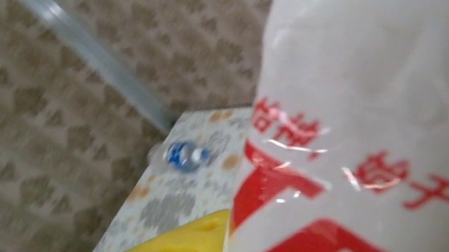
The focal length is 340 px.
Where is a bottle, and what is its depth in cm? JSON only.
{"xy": [185, 157], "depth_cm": 72.0}
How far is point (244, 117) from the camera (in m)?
0.798
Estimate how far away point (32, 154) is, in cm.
71.8
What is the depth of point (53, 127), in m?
0.756
